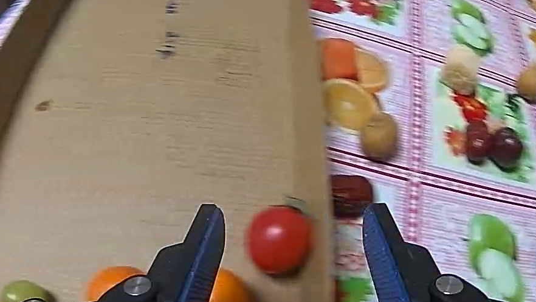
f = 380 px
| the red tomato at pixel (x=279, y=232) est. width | 3.0 centimeters |
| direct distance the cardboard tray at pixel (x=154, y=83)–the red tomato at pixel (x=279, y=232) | 13.5 centimeters |
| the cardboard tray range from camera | 23.8 centimeters |
